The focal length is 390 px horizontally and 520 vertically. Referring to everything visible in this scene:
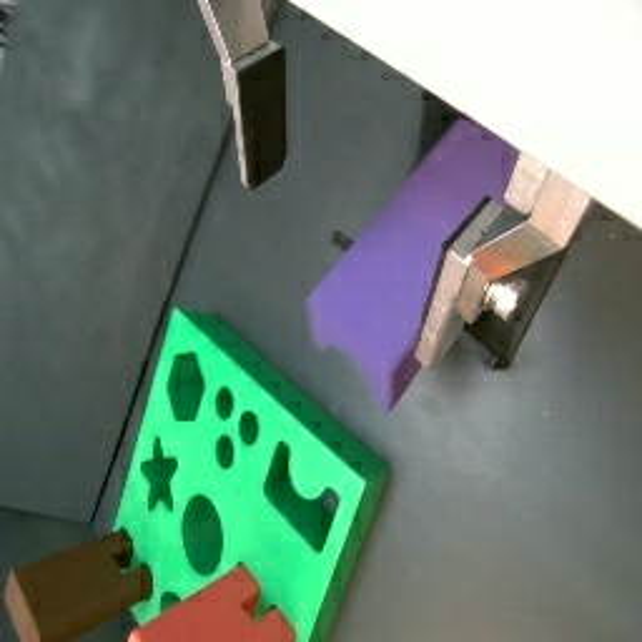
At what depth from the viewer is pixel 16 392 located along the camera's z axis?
452 millimetres

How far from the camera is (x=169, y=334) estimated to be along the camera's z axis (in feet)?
1.269

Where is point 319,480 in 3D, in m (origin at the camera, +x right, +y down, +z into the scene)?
(0.004, 0.087, 0.290)

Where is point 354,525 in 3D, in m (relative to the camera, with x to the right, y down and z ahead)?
(0.030, 0.110, 0.284)

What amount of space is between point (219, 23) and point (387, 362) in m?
0.131

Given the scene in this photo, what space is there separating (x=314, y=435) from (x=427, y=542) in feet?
0.345

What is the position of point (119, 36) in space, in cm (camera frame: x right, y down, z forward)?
(-19.0, -21.0, 37.9)

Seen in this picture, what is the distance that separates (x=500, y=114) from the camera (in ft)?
0.216

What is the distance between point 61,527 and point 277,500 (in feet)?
1.173

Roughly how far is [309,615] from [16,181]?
0.418 m

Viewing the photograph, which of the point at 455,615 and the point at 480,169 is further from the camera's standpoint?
the point at 455,615

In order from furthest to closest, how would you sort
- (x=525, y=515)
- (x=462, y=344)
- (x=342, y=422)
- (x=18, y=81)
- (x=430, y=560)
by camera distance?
(x=18, y=81) > (x=342, y=422) > (x=430, y=560) > (x=525, y=515) > (x=462, y=344)

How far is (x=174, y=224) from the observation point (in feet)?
1.432

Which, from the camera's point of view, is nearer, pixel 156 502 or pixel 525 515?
pixel 525 515

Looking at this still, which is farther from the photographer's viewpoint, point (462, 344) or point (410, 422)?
point (410, 422)

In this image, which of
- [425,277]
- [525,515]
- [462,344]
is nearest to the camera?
[425,277]

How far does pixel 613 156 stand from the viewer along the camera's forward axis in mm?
56

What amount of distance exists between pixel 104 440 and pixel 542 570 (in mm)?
476

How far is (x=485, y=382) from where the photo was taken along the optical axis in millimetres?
282

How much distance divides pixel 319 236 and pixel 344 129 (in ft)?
0.250

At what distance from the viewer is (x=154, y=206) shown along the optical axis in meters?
0.428

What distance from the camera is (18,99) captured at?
0.378 m

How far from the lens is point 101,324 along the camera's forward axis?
17.75 inches
